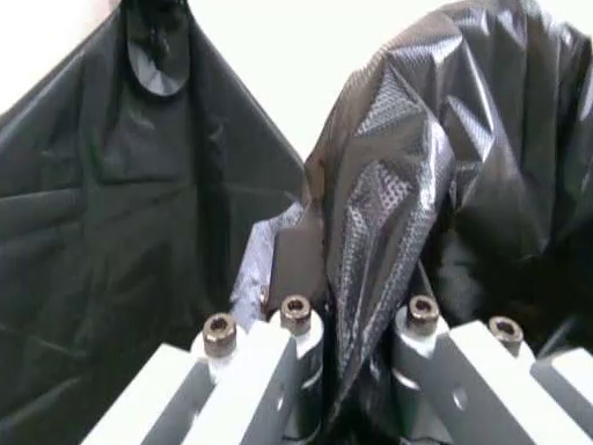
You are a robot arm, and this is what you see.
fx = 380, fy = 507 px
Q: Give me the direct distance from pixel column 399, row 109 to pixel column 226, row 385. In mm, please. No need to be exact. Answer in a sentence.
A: A straight line from pixel column 399, row 109 to pixel column 226, row 385 would be 74 millimetres long.
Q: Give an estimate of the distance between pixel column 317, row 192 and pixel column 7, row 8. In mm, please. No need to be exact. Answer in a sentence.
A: Measured in 3D, the distance from pixel column 317, row 192 to pixel column 7, row 8 is 309 millimetres.
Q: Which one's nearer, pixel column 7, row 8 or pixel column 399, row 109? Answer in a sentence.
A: When pixel column 7, row 8 and pixel column 399, row 109 are compared by distance to the camera, the closer is pixel column 399, row 109.
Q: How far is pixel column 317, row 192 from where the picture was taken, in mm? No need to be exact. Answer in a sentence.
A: From where the picture was taken, pixel column 317, row 192 is about 132 millimetres away.
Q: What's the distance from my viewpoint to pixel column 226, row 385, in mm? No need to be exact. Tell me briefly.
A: The scene depth at pixel column 226, row 385 is 73 millimetres.
